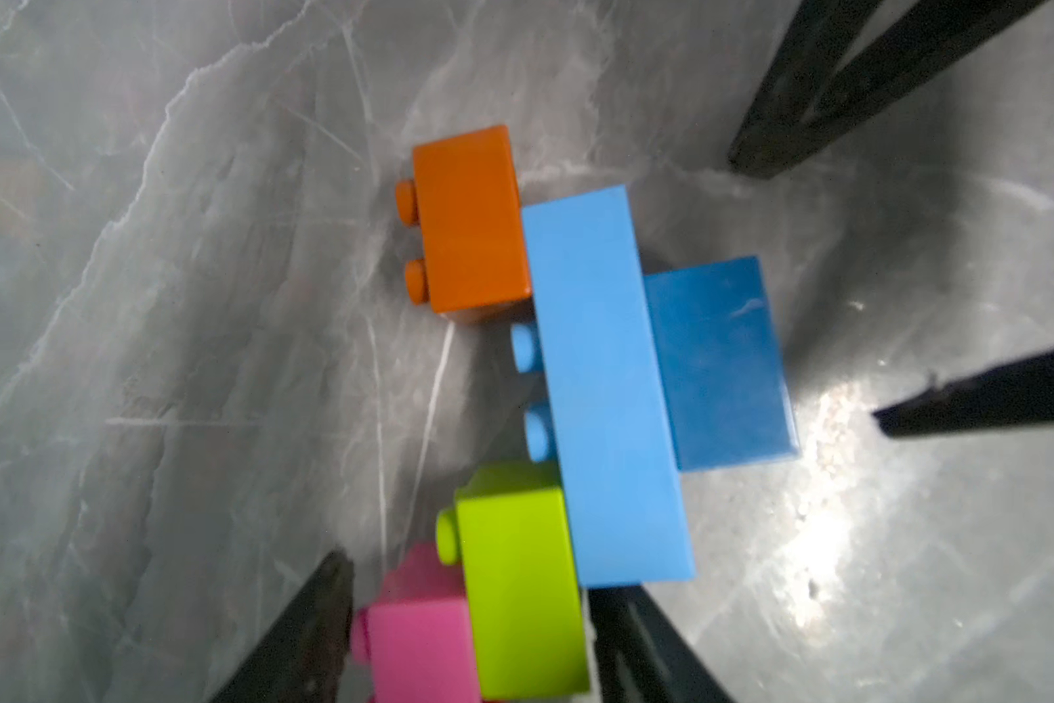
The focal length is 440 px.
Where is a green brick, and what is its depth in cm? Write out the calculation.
Location: (506, 527)
Edges: (467, 590), (575, 572)
Size in the image = sqrt((575 - 467)**2 + (590 - 572)**2) = 109 px
Actual size ~ 1.8 cm
Depth = focal length * actual size / size in the image = 440 * 1.8 / 109 = 7.3 cm
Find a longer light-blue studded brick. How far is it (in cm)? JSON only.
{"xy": [650, 546], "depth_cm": 6.9}
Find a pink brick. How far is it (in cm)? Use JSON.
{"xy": [409, 634], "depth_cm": 7.6}
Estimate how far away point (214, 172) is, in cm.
13.3
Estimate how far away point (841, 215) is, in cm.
10.0
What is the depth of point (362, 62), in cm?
12.6
